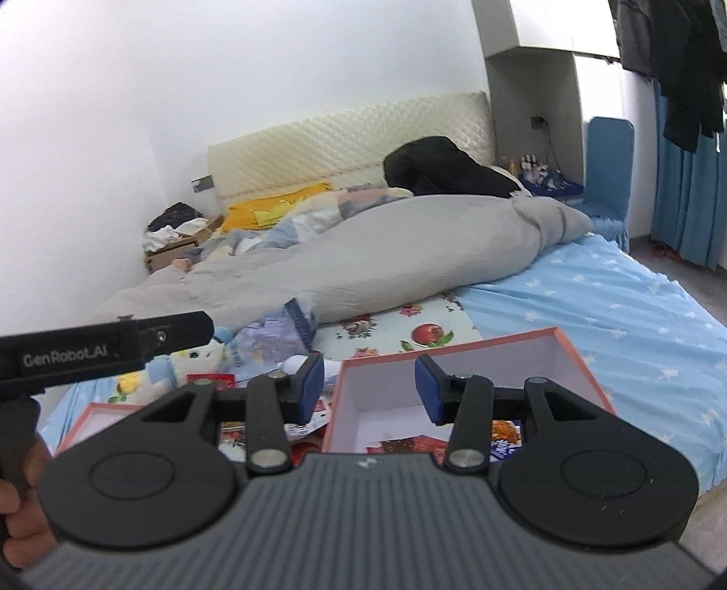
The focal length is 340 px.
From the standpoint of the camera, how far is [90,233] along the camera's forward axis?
1300 mm

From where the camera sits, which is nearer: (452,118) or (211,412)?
(211,412)

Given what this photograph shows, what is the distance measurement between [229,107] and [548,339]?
7.260ft

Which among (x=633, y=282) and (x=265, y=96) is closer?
(x=633, y=282)

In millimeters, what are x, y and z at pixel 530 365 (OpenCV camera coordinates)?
(251, 131, 469)

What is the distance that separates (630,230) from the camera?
1790mm

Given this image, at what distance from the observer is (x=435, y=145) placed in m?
1.253

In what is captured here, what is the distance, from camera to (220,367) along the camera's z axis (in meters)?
0.627

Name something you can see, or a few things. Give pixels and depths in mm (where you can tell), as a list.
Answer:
- plush duck (191, 363): 593 mm
- blue packet (505, 444): 387 mm
- orange-rimmed white box (453, 367)

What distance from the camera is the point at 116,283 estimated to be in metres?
1.480

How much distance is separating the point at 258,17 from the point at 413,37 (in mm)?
1022

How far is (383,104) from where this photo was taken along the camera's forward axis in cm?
183.0

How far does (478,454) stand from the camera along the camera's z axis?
57 mm

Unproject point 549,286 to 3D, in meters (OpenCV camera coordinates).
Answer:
(0.441, 0.012, 0.739)

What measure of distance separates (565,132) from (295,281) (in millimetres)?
1819

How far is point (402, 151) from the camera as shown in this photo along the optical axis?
133.1cm

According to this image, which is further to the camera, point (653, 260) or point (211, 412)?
point (653, 260)

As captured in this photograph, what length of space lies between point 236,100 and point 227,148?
0.330m
